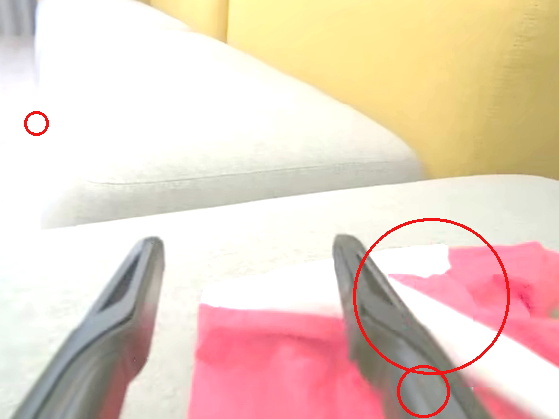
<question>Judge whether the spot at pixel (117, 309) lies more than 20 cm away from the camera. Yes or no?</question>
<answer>No</answer>
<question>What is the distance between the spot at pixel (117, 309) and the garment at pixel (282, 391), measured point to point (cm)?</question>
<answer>~10.5 cm</answer>
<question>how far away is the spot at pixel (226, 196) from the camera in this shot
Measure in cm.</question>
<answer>54.9 cm or so.</answer>
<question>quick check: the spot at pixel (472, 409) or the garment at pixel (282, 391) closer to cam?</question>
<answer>the spot at pixel (472, 409)</answer>
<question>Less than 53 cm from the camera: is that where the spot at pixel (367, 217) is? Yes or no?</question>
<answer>Yes</answer>
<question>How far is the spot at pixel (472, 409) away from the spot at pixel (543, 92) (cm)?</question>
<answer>Somewhere around 73.4 cm.</answer>
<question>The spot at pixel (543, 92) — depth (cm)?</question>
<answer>The spot at pixel (543, 92) sits about 66.8 cm away.</answer>
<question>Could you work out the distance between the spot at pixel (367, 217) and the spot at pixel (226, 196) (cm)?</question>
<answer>It's about 21.4 cm.</answer>
